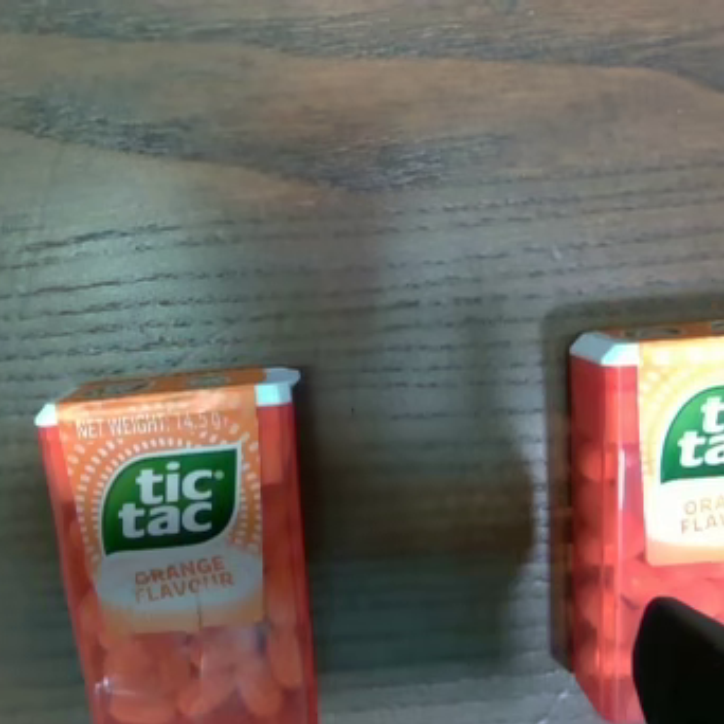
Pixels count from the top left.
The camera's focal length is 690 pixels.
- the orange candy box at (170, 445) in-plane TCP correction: 1.9 cm to the left, 2.2 cm up
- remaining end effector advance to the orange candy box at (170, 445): 1.5 cm
